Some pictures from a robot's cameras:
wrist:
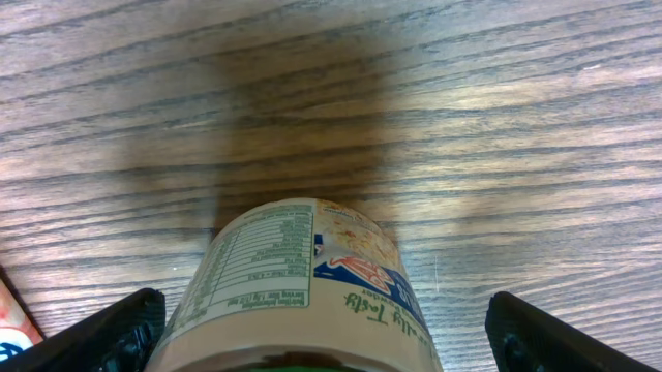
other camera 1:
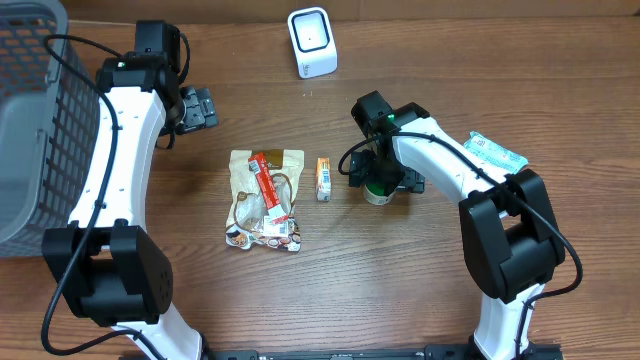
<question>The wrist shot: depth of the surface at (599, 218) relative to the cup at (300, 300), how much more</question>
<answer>4.6 cm</answer>
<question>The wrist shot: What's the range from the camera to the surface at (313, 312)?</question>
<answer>6.4 cm</answer>
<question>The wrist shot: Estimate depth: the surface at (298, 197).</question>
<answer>10.5 cm</answer>
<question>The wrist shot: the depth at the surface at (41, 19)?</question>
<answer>8.5 cm</answer>
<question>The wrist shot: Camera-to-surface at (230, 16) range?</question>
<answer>8.6 cm</answer>
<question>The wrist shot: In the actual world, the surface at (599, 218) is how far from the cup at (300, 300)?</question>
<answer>10.8 cm</answer>
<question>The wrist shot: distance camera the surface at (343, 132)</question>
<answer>9.9 cm</answer>
